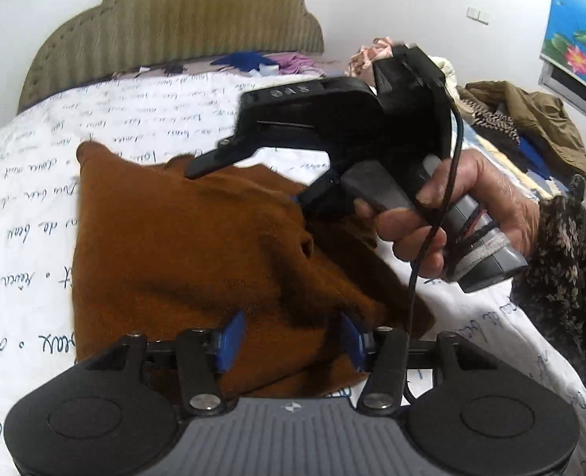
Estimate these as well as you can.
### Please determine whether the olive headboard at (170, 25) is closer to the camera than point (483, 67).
Yes.

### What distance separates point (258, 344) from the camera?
Approximately 15.0 cm.

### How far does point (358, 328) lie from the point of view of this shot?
Approximately 10.9 cm.

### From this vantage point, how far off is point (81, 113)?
Approximately 40.7 cm.

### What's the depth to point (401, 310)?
Approximately 18.9 cm.

